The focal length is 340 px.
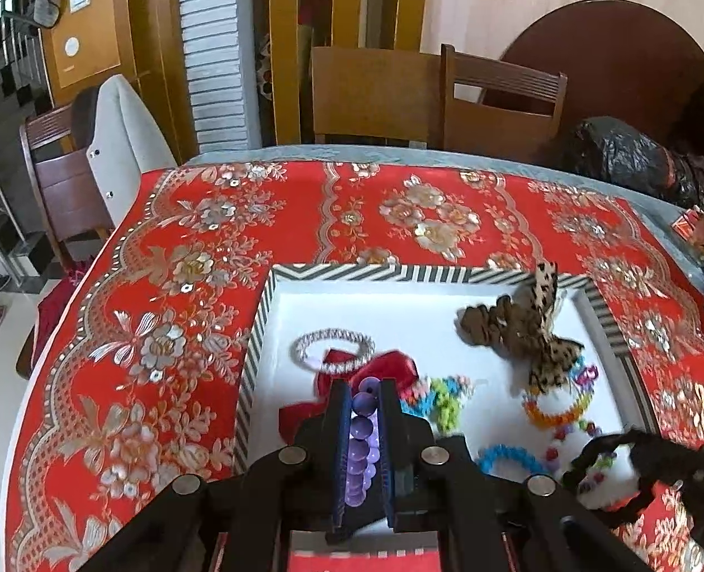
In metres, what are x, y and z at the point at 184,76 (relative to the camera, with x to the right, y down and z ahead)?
(-0.523, -0.653, 0.832)

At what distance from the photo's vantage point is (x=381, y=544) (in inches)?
6.72

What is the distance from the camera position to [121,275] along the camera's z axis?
1.124 feet

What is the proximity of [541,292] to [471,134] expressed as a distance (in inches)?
27.71

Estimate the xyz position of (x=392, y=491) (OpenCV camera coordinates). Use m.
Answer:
(0.009, 0.046, 0.067)

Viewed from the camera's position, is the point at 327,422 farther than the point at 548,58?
No

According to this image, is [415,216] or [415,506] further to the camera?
[415,216]

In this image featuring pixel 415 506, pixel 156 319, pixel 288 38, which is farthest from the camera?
pixel 288 38

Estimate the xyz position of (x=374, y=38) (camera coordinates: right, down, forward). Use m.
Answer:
(0.059, -0.739, 0.830)

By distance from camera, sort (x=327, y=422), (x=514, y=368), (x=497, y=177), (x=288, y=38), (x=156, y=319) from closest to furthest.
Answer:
(x=327, y=422) → (x=514, y=368) → (x=156, y=319) → (x=497, y=177) → (x=288, y=38)

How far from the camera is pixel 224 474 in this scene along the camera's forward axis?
207 mm

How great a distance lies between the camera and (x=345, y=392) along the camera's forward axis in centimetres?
10.7

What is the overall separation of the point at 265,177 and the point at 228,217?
0.099 meters

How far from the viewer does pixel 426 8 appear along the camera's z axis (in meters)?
0.777

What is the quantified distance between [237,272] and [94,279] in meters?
0.200

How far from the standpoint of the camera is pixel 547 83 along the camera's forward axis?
73.2 cm

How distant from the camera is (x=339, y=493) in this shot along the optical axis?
0.215ft

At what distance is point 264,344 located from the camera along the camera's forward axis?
0.266 metres

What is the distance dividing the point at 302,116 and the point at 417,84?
0.378m

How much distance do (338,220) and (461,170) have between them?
0.231 m

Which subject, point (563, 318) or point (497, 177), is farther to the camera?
point (497, 177)

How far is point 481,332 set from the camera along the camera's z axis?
28.2 centimetres

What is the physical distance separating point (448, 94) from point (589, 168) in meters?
0.417
